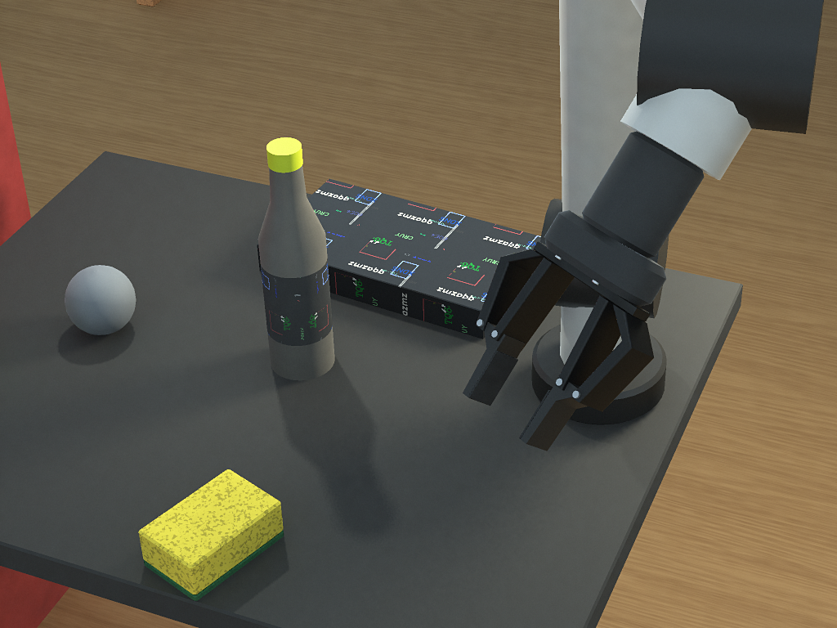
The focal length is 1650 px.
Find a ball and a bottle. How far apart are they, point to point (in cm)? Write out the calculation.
Ball: at (100, 300), depth ≈ 154.2 cm
Bottle: at (294, 271), depth ≈ 144.9 cm
Offset in the image plane ≈ 19.0 cm
Depth offset = 154.2 - 144.9 = 9.3 cm
Distance = √(offset in the image plane² + depth offset²) = √(19.0² + 9.3²) = 21.2 cm
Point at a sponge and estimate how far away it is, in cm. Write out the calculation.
Location: (212, 534)
Edge pixels: (157, 573), (266, 492)
Span in the image = √((266 - 157)² + (573 - 492)²) = 136 px
True span ≈ 10.7 cm
Depth = focal length × true span / span in the image = 1650 × 10.7 / 136 = 129.8 cm
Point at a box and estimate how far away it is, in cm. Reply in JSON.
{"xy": [411, 254], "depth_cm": 162.2}
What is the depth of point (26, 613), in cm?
218.1
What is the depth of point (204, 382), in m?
1.523
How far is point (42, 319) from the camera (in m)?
1.610
